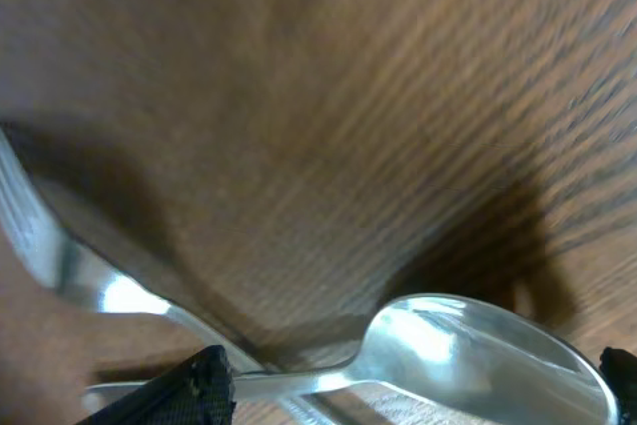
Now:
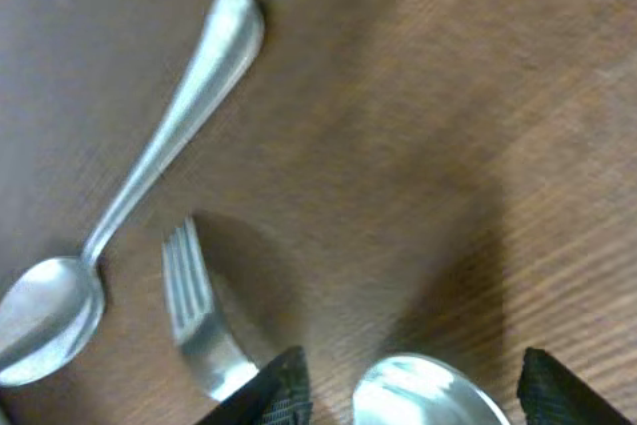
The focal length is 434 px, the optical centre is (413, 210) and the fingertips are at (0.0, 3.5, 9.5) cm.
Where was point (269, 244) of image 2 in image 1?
[104, 133]
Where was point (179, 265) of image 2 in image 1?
out of view
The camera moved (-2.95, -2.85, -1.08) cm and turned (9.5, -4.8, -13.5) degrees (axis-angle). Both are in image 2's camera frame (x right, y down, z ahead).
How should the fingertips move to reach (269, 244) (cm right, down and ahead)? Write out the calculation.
Same point in image 1: (104, 133)
Lens distortion: small
With the camera's turn undone = (104, 133) rotated by (-9.5, 4.8, 13.5) degrees = (179, 147)
Parallax in y = 147 - 244 = -97 px
Pixels from centre = 147 - 210 = -63 px
Depth = (focal length · move down - pixels from centre · move ahead) / parallax = (434 · (-2.85) - (-63) · (-1.08)) / (-97) = (-1236.9 - 68.04) / (-97) = -1304.94 / (-97) = 13.5 cm
Right of the camera = (x - centre x) · depth / focal length = (269 - 413) · 13.5 / 434 = -4.5 cm
Down from the camera = (y - centre y) · depth / focal length = (244 - 210) · 13.5 / 434 = 1.1 cm
From the fingertips = (right, down, depth) - fingertips = (-4.5, 1.1, 13.5) - (0.0, 3.5, 9.5) = (-4.5, -2.4, 4.0) cm
Between the fingers? no
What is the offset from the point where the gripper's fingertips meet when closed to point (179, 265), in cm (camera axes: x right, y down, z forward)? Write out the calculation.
Same point in image 1: out of view, so can't triangulate
Estimated depth ≈ 15.0 cm
Right of the camera = (x - centre x) · depth / focal length = (179 - 413) · 15.0 / 434 = -8.1 cm
Down from the camera = (y - centre y) · depth / focal length = (265 - 210) · 15.0 / 434 = 1.9 cm
From the fingertips = (right, down, depth) - fingertips = (-8.1, 1.9, 15.0) - (0.0, 3.5, 9.5) = (-8.1, -1.6, 5.5) cm
Between the fingers? no
